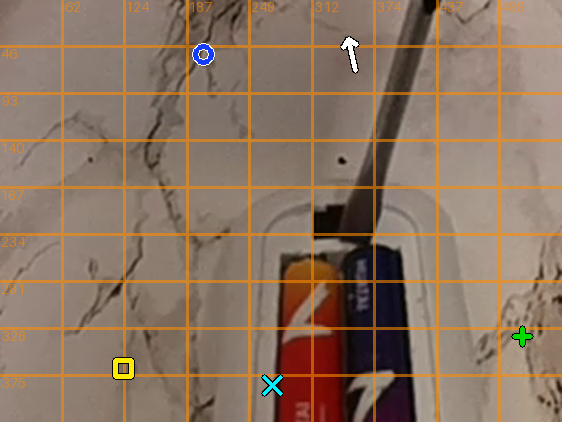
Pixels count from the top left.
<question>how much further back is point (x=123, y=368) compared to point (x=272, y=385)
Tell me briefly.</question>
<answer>Around 51 mm, I think.</answer>
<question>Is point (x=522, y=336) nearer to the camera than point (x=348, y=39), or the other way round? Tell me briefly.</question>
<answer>It's point (x=522, y=336).</answer>
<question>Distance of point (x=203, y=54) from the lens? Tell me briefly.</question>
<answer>Roughly 200 mm.</answer>
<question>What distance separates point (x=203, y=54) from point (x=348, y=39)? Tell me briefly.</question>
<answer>Best guess: 43 mm.</answer>
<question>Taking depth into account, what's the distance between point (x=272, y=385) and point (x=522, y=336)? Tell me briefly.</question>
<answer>I get 65 mm.</answer>
